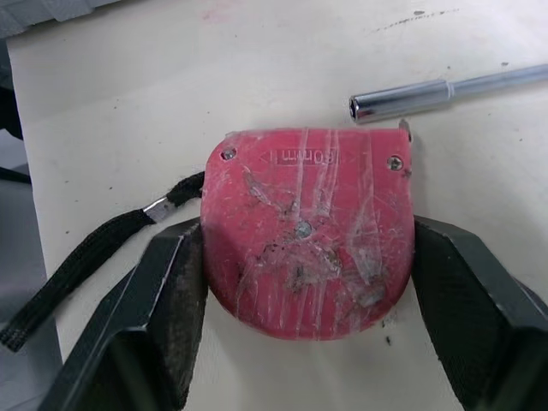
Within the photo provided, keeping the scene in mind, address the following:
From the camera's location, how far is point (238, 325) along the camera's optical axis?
9.3cm

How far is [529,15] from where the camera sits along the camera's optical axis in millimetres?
134

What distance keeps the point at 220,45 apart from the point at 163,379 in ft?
0.400

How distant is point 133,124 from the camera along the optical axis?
124 millimetres

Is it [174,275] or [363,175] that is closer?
[174,275]

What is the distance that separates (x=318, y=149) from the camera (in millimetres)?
93

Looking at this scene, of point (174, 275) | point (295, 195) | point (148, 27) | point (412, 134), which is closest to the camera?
point (174, 275)

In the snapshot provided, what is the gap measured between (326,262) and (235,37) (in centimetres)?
10.3

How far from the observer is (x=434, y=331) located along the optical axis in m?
0.082

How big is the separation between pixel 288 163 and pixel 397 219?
1.28 inches

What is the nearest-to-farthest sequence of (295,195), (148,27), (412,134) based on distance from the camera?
(295,195) → (412,134) → (148,27)

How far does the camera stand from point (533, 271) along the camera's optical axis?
3.86 inches

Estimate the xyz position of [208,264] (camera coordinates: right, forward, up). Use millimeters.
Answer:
(-17, 89, -15)

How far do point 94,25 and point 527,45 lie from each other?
0.574ft

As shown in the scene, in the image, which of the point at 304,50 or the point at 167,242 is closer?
the point at 167,242

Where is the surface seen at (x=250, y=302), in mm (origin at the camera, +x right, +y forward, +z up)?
(-6, 85, -24)

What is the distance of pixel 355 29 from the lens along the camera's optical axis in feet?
0.441

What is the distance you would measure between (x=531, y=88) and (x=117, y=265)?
0.516 ft

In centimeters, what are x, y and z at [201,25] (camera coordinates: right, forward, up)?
(-3.0, 14.0, 7.6)

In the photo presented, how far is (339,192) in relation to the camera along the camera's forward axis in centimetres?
9.0

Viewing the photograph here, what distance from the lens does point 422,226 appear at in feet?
0.291

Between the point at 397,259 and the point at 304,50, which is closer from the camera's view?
the point at 397,259

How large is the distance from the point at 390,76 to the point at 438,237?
0.073m
